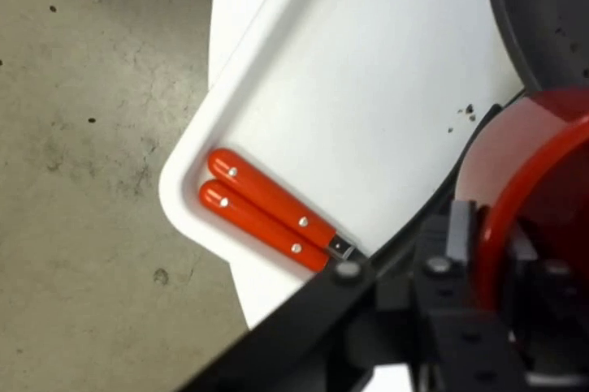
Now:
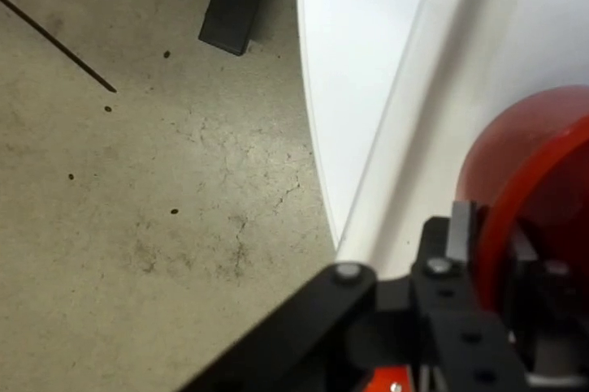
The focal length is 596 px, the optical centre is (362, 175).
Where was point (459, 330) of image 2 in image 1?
on the gripper
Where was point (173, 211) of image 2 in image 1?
[90, 119]
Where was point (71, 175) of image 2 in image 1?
[0, 61]
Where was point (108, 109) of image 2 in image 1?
[53, 8]
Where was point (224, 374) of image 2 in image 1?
on the gripper
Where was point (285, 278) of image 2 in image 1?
hidden
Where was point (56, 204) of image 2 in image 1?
out of view
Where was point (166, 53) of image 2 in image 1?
out of view
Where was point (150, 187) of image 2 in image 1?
[75, 91]
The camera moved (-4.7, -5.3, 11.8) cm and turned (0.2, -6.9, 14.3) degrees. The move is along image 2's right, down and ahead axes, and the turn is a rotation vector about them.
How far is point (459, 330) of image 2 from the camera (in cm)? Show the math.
Same point in image 1: it moves with the camera, so can't triangulate
Estimated depth ≈ 10.1 cm
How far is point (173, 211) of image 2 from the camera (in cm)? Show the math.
Same point in image 1: (90, 119)
Lens distortion: small
With the camera's turn undone = (90, 119) rotated by (-0.2, 6.9, -14.3) degrees = (167, 181)
Disparity in y = 181 - 211 = -30 px
Pixels from centre = 181 - 175 = 6 px
Depth = (focal length * move down - pixels from centre * move ahead) / disparity = (596 * (-5.3) - 6 * 11.8) / (-30) = (-3158.8 - 70.8) / (-30) = -3229.6 / (-30) = 107.7 cm
